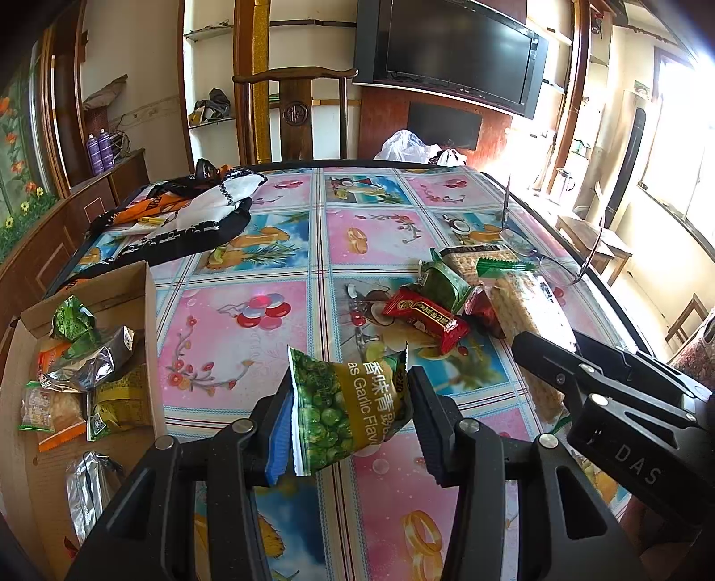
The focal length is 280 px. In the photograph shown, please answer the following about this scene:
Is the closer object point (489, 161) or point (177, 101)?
point (177, 101)

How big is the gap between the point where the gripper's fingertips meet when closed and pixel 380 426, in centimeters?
3.7

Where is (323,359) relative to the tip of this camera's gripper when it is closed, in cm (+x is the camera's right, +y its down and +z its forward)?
(-2.3, 0.7, 6.2)

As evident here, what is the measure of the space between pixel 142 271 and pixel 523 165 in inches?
91.21

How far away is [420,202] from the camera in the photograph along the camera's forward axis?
0.398 metres

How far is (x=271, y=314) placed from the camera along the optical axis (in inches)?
8.66

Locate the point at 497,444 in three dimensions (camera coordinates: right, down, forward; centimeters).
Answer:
(4.0, 4.1, 6.3)

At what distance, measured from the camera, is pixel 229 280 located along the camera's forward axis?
24.6cm

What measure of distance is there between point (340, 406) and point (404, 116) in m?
1.635

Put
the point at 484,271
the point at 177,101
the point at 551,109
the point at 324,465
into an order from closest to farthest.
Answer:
the point at 324,465, the point at 484,271, the point at 177,101, the point at 551,109

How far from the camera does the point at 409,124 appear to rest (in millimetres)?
1329

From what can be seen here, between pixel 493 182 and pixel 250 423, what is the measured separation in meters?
0.574

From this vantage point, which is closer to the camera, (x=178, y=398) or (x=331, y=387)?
(x=331, y=387)

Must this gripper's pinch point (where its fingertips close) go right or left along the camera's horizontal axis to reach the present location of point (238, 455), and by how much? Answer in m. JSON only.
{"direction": "left", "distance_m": 0.032}

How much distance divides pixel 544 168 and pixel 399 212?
2.193 metres

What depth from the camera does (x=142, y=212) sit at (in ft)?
1.057

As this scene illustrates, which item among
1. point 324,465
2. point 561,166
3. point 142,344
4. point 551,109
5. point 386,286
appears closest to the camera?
point 324,465

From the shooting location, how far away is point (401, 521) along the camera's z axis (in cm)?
11.6

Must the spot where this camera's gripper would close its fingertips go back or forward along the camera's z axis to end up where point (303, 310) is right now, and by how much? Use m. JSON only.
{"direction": "forward", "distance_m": 0.095}

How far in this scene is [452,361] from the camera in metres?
0.198

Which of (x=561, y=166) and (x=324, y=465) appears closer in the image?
(x=324, y=465)

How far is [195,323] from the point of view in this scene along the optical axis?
0.207 meters

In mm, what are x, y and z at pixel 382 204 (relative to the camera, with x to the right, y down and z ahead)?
(39, -141, 380)

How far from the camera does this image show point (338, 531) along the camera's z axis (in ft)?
0.364

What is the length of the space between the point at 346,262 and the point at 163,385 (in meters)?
0.202

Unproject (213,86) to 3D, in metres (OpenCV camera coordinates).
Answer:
(-0.715, -1.073, 0.921)

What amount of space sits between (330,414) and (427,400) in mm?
38
